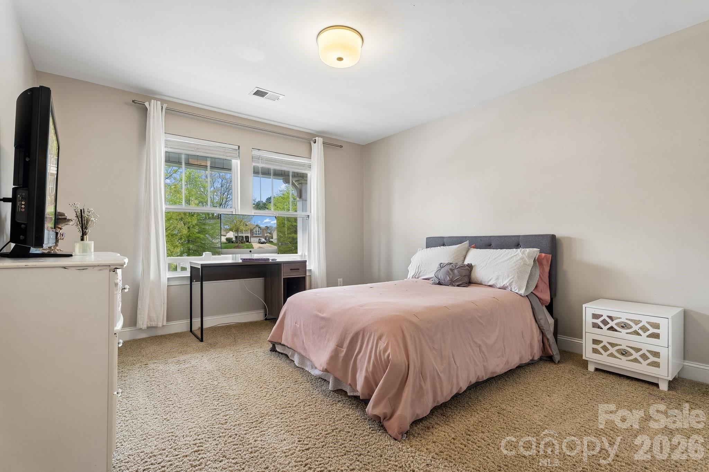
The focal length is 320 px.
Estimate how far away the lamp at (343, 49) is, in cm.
231.8
